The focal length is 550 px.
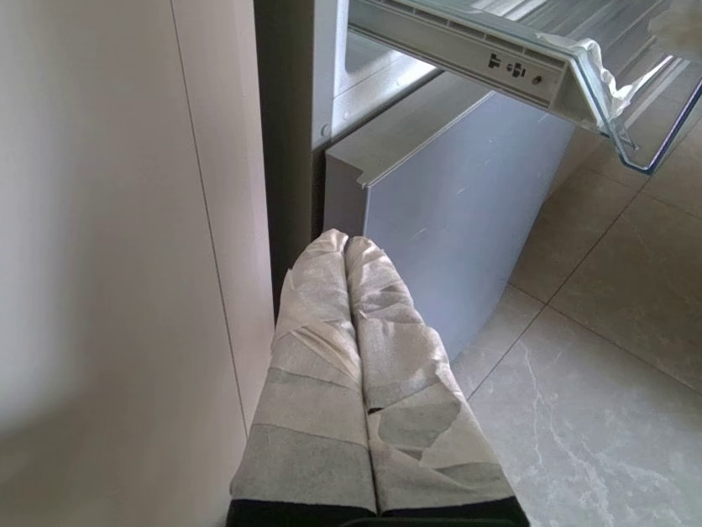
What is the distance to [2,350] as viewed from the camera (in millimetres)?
319

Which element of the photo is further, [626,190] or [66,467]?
[626,190]

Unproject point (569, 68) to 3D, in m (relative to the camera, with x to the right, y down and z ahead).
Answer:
(0.142, -0.127, 0.377)

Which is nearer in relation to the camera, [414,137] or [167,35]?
[167,35]

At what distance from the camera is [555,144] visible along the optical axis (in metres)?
0.861

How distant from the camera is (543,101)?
1.331 feet

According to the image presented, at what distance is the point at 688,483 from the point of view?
1108 mm

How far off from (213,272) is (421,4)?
0.251 meters

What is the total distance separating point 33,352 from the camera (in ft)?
1.098

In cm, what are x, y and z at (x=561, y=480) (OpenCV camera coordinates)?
(40.5, 42.1, 108.5)

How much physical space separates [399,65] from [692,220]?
1406 mm

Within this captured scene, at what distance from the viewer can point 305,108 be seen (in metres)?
0.442

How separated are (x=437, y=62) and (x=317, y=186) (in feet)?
0.465

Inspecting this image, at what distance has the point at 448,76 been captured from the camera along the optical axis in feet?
1.827

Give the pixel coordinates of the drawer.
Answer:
[599,55]

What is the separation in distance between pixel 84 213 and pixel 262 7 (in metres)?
0.203

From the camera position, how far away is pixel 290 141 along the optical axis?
46.8 cm
